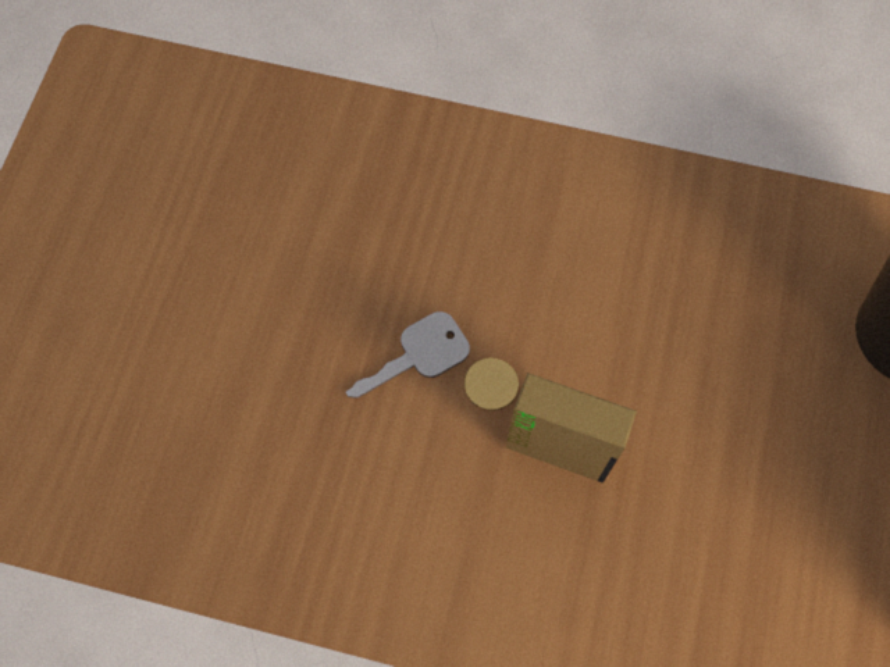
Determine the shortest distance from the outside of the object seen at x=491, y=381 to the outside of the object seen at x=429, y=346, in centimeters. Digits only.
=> 0.4
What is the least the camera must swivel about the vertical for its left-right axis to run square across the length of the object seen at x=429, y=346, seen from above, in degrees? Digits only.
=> 59
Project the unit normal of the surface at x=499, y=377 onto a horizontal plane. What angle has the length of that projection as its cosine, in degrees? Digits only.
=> 90
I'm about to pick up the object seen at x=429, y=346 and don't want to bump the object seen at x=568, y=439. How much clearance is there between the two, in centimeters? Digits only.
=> 3.3
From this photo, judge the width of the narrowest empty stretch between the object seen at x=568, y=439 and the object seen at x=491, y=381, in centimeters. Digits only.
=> 0.6
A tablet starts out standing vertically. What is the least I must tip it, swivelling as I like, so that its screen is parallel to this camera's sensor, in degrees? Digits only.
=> 69
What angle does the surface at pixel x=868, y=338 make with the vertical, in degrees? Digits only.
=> 8
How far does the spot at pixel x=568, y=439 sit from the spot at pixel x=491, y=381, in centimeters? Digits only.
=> 6.0
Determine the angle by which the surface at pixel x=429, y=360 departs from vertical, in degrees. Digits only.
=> 90
